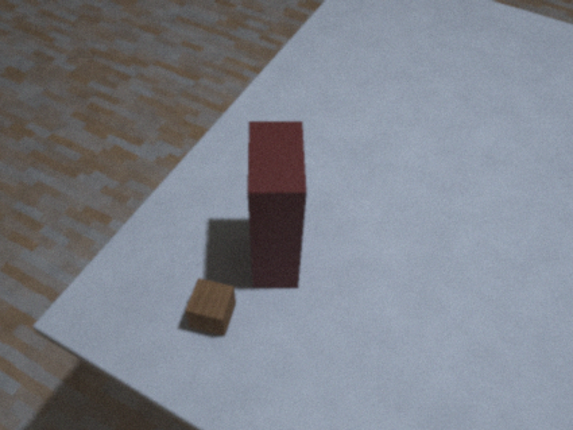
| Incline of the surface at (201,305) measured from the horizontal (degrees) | 0° |
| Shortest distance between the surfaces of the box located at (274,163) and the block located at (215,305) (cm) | 3.4 cm |
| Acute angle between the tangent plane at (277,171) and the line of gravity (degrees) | 90° |
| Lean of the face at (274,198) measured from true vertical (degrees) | 2° |
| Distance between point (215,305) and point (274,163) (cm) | 21.1 cm |
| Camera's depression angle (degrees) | 53° |
